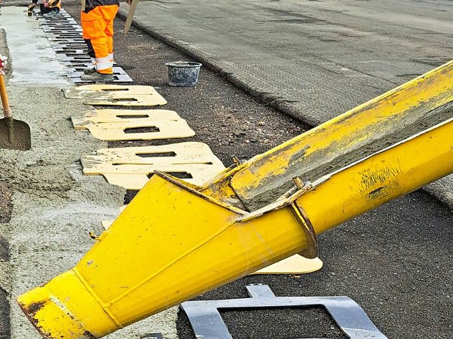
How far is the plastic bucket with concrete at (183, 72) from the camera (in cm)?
763.3
